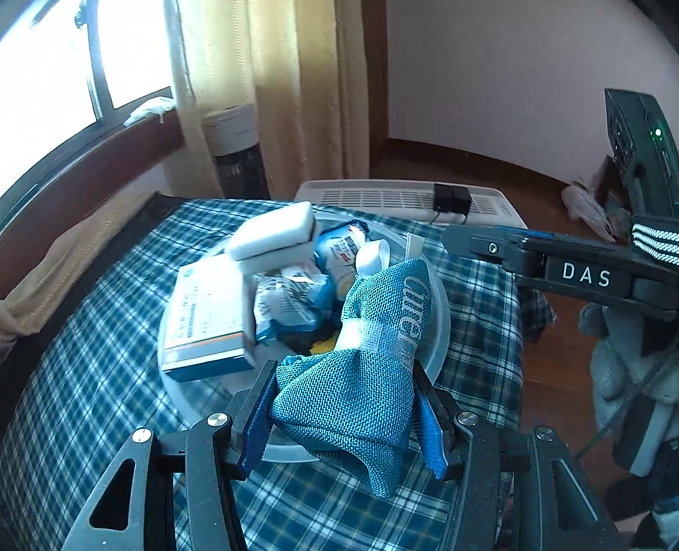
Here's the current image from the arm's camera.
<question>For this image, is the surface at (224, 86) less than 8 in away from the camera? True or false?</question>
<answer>False</answer>
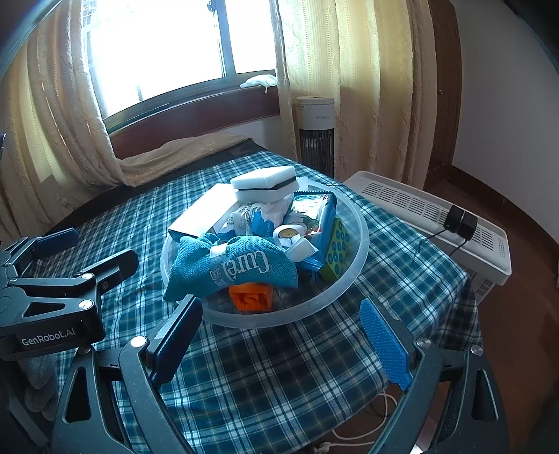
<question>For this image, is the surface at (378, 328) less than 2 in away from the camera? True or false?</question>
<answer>False</answer>
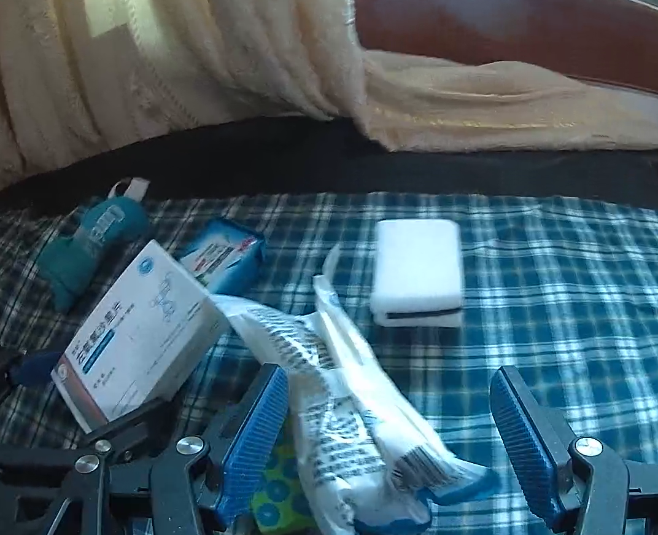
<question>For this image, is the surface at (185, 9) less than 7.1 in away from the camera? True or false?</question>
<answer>False</answer>
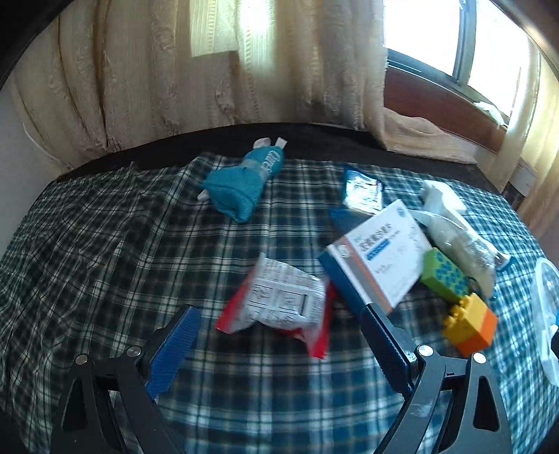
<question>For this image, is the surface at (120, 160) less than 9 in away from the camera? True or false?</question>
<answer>False</answer>
